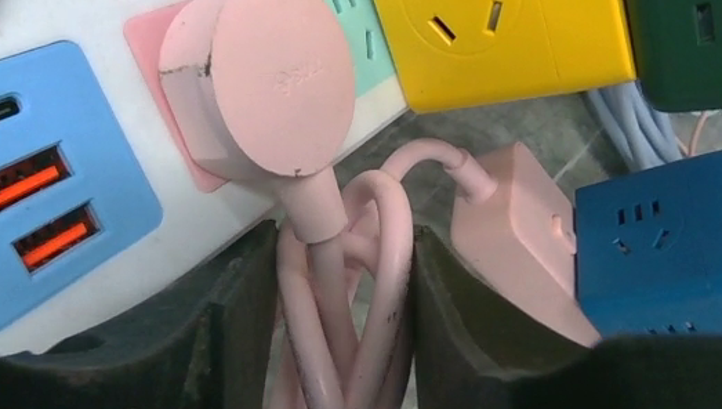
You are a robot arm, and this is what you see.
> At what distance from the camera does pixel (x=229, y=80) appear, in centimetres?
10.1cm.
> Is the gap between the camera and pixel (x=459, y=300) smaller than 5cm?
No.
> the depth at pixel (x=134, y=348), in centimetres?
7.3cm.
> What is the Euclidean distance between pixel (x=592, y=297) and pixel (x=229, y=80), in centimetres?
16.4cm.
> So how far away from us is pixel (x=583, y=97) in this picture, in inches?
12.7in.
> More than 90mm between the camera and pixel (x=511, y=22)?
Yes.
